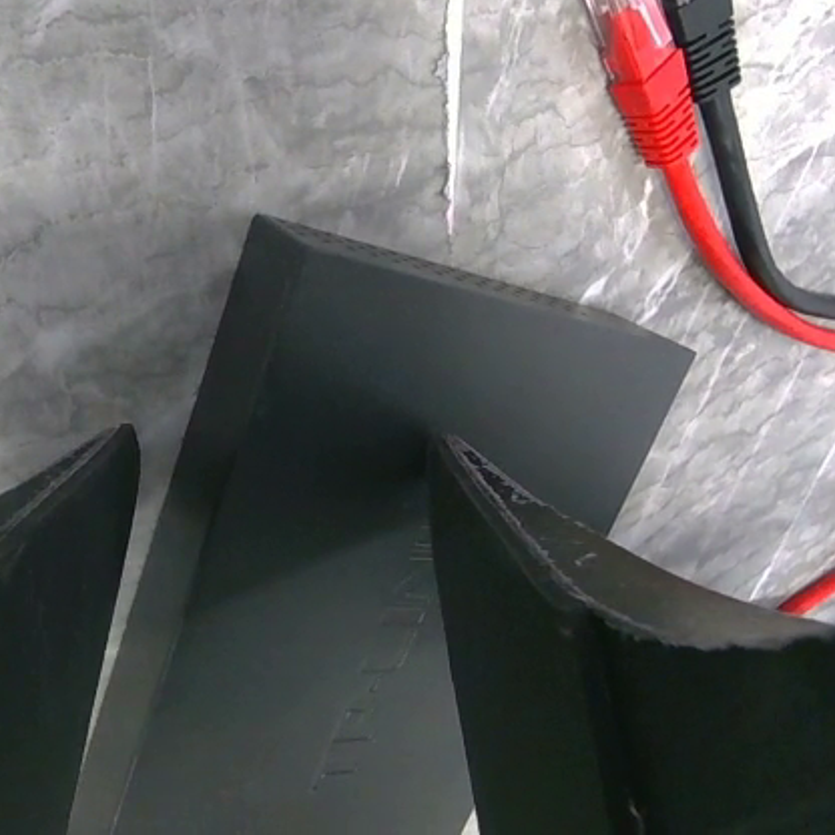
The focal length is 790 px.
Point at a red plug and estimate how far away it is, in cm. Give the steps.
Location: (645, 67)
Edges: (609, 75), (679, 51)
Size in pixels = sqrt((679 - 609)^2 + (75 - 51)^2) = 74 px
Actual size ≈ 1.5 cm
Distance = focal length * actual size / size in pixels = 790 * 1.5 / 74 = 16.0 cm
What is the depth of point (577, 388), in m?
0.161
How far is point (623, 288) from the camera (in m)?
0.189
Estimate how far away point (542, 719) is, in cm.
7.6
